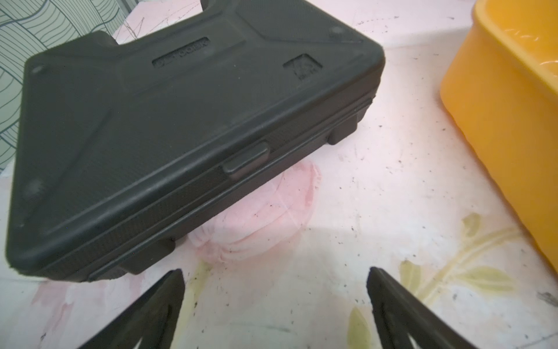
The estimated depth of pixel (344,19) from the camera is 26.2 cm.
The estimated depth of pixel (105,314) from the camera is 12.5 cm.
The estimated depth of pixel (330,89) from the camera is 11.5 cm.
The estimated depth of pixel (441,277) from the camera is 11.8 cm.
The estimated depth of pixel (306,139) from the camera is 13.1 cm.
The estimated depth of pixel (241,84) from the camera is 11.8 cm.
